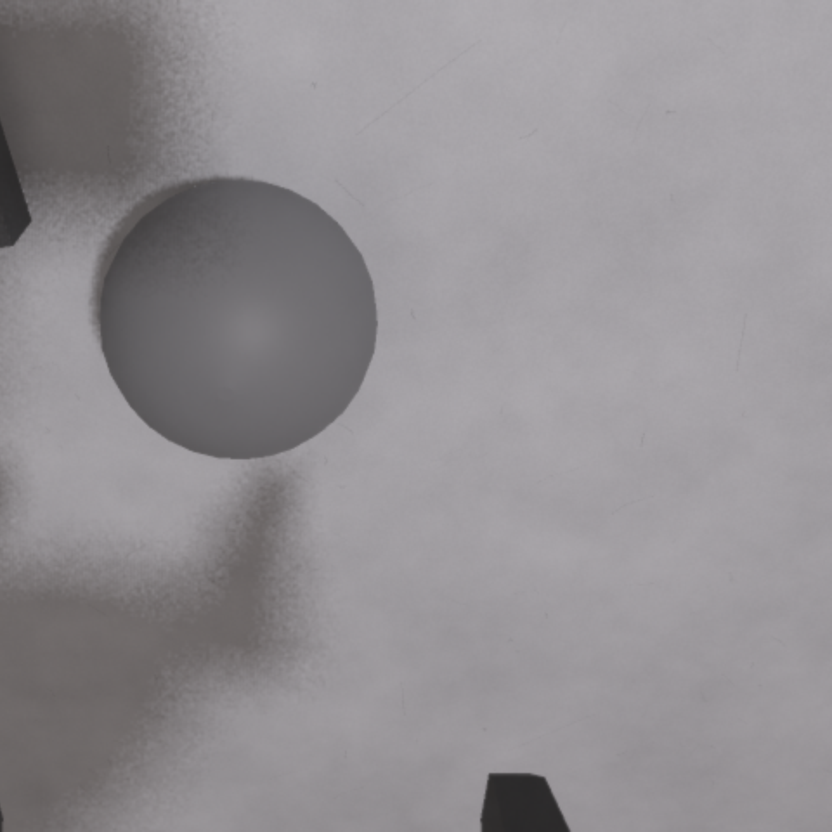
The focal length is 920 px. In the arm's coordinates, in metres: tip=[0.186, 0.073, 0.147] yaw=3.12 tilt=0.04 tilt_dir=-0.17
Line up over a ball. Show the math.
Ball: at (238, 319)
Where the gripper would land: (280, 396)
Offset right in the image ≈ -0.008 m
Offset up in the image ≈ 0.017 m
Image right, in the arm's axes = (cos(yaw), sin(yaw)) = (cos(3.12), sin(3.12)) = (-1.000, 0.022)
Image up, in the arm's axes = (-sin(yaw), cos(yaw)) = (-0.022, -1.000)
Move = offset right × image right + offset up × image up = -0.008 × (-1.000, 0.022) + 0.017 × (-0.022, -1.000) = (0.008, -0.017) m
New position = tip + move = (0.186, 0.073) + (0.008, -0.017) = (0.194, 0.056) m
Distance to move = √(0.008² + (-0.017)²) = 0.019 m
Already lined up (within 0.02 m)? 0.019 < 0.02, so yes
